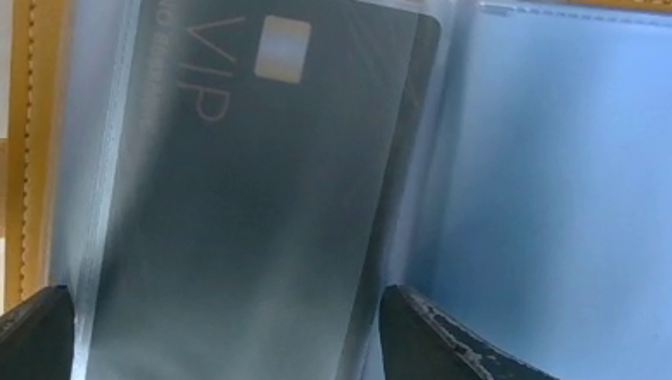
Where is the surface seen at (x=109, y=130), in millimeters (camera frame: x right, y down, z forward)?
(-42, -11, 135)

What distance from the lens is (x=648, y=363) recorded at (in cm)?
14.5

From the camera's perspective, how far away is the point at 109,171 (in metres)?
0.136

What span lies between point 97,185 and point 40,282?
0.104 ft

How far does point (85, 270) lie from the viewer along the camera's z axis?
140mm

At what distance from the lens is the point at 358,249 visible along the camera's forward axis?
141 millimetres

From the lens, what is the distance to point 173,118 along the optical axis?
13.3cm

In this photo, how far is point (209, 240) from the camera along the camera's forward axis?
0.139 meters

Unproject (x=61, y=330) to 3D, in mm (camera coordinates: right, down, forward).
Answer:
(-50, 26, 130)

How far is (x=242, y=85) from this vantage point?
0.434 feet

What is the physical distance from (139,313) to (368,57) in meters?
0.064

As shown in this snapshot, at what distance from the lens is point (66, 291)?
0.139 m

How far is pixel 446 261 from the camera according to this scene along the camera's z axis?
0.144 m

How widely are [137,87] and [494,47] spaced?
0.064 meters

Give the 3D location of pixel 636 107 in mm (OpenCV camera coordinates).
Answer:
(52, -14, 136)

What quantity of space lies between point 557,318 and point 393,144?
0.045 m

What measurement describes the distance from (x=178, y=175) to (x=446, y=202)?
5.0cm
